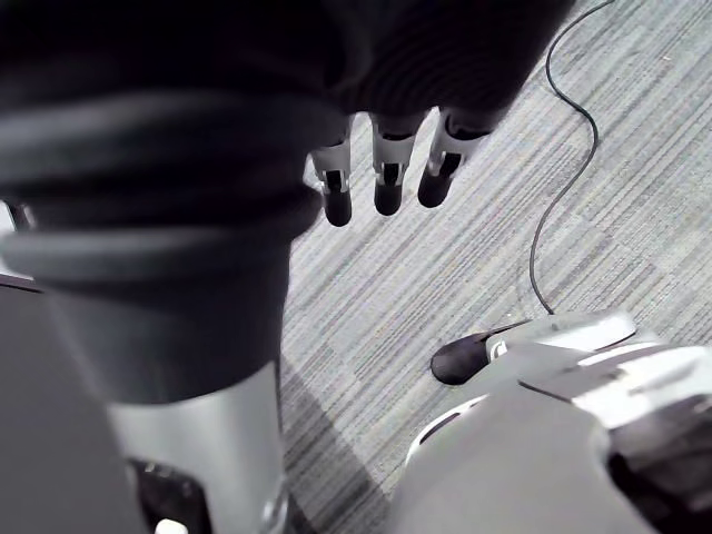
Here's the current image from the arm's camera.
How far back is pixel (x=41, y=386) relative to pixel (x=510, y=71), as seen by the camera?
Just about 24.6 cm.
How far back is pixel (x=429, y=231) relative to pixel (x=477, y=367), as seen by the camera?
Just about 12.1 cm.
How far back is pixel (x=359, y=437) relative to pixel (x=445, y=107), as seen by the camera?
Just about 56.8 cm.
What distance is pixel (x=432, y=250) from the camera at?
Estimated at 67.0 cm.
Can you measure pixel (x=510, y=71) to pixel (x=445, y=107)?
Around 1.6 cm, point to point.
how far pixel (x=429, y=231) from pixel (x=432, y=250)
Looks like 4.1 cm.
